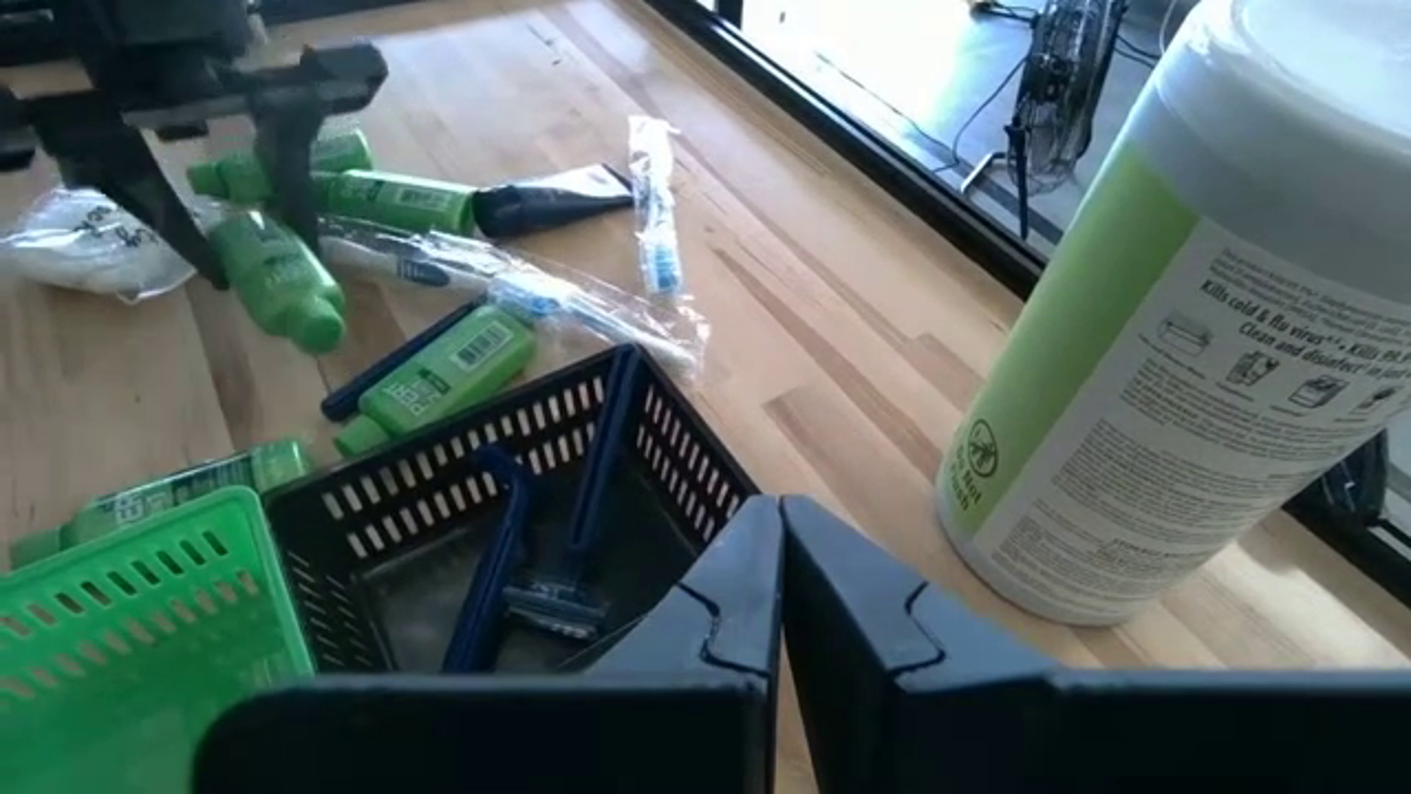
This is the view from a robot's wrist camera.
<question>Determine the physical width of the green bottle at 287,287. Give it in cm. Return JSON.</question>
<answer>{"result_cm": 4}</answer>
